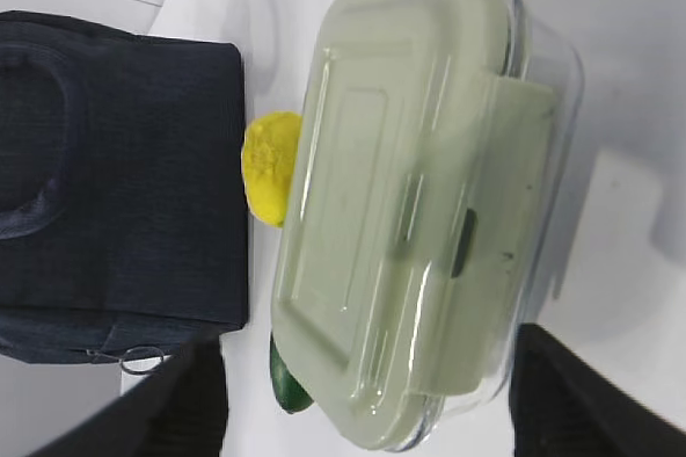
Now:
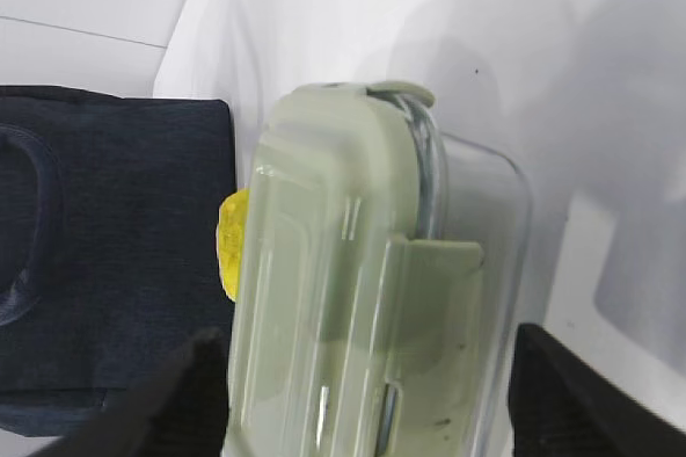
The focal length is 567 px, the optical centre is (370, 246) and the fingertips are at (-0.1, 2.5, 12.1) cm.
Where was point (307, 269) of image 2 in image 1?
[384, 130]
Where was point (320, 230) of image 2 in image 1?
[403, 88]
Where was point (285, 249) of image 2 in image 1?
[353, 122]
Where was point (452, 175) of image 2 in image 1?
[530, 35]
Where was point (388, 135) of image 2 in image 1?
out of view
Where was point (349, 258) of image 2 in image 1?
[435, 108]
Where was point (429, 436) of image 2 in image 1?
[496, 265]
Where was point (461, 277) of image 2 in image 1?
[535, 118]
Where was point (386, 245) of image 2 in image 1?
[479, 79]
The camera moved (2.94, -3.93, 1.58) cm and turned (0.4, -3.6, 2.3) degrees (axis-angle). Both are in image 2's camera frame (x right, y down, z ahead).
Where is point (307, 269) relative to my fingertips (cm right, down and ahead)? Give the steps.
Same point in image 1: (384, 130)
Lens distortion: small
Corrected for the turn = (384, 130) rotated by (-0.4, 3.6, -2.3) degrees = (415, 133)
Parallax in y = 133 - 269 = -136 px
Pixels from centre = 133 - 246 = -113 px
Depth = (focal length * move down - pixels from centre * move ahead) / parallax = (567 * (-3.93) - (-113) * 1.58) / (-136) = (-2228.31 - (-178.54)) / (-136) = -2049.77 / (-136) = 15.1 cm
Right of the camera = (x - centre x) * depth / focal length = (307 - 370) * 15.1 / 567 = -1.7 cm
Down from the camera = (y - centre y) * depth / focal length = (269 - 246) * 15.1 / 567 = 0.6 cm
Offset = (right, down, depth) - fingertips = (-1.7, 0.6, 15.1) - (-0.1, 2.5, 12.1) = (-1.6, -1.9, 3.0) cm
Would the fingertips close on that exact spot? no
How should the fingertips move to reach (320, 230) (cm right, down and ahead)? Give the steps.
Same point in image 1: (403, 88)
Lens distortion: small
Corrected for the turn = (403, 88) rotated by (-0.4, 3.6, -2.3) degrees = (432, 90)
Parallax in y = 90 - 230 = -140 px
Pixels from centre = 90 - 246 = -156 px
Depth = (focal length * move down - pixels from centre * move ahead) / parallax = (567 * (-3.93) - (-156) * 1.58) / (-140) = (-2228.31 - (-246.48)) / (-140) = -1981.83 / (-140) = 14.2 cm
Right of the camera = (x - centre x) * depth / focal length = (320 - 370) * 14.2 / 567 = -1.3 cm
Down from the camera = (y - centre y) * depth / focal length = (230 - 246) * 14.2 / 567 = -0.4 cm
Offset = (right, down, depth) - fingertips = (-1.3, -0.4, 14.2) - (-0.1, 2.5, 12.1) = (-1.2, -2.9, 2.1) cm
Would the fingertips close on that exact spot? no
